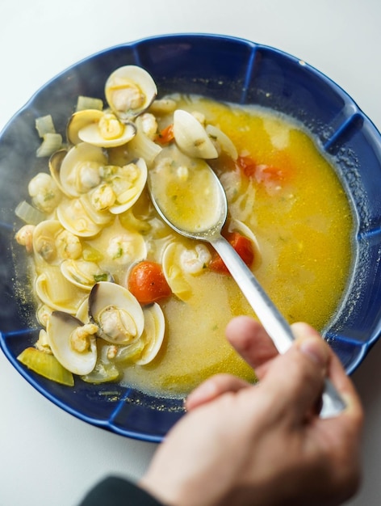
From the camera's point of view, is the tomato piece located at x=263, y=170 more than 100 cm away? Return a boolean.
Answer: False
How far does the open clam shell located at x=72, y=343 sit from the green vegetable piece located at x=46, y=366?
Answer: 2.0 cm.
How far does the metal spoon located at x=233, y=265 sit from the clam located at x=100, y=128?
Answer: 12.2 cm.
If I'm looking through this camera, how far away is the open clam shell located at x=72, y=343?
Answer: 47.7 cm.
I need to know if the green vegetable piece located at x=46, y=366 is closer than 60 cm to the camera. Return a boolean.
Answer: True
For this image, determine the depth of the metal spoon located at x=233, y=265.
Answer: 47.0 cm.
Estimate depth: the clam located at x=100, y=128.
Answer: 51.6 cm.
